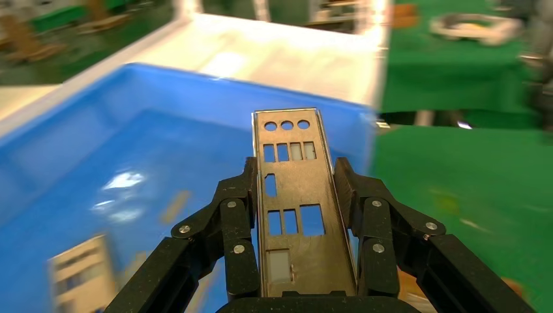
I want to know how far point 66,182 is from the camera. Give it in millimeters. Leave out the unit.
311
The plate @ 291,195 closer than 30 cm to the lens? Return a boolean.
True
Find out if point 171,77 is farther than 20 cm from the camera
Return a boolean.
True
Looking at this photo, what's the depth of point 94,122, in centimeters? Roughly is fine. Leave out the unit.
33
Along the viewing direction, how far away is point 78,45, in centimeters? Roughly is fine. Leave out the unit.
262
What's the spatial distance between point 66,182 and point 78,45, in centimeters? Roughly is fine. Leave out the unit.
303
